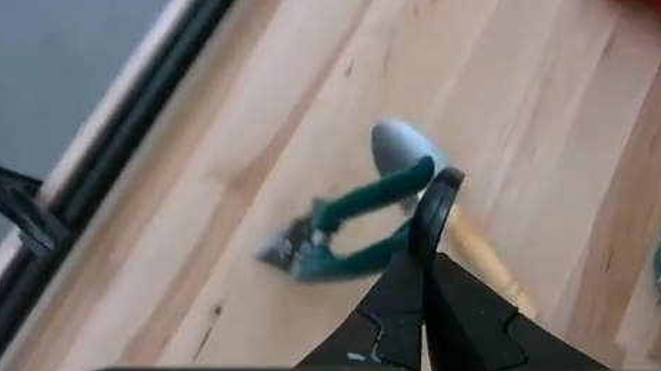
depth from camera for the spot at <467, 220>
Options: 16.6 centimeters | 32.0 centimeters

32.0 centimeters

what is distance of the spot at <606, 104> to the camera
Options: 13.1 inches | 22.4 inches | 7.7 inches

13.1 inches

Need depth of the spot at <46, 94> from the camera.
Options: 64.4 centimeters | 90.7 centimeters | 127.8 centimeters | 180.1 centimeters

127.8 centimeters

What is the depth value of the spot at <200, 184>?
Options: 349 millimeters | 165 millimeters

349 millimeters

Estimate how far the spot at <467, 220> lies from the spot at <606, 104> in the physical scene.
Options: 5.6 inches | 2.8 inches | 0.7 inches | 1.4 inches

5.6 inches

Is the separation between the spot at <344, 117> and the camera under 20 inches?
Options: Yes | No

Yes

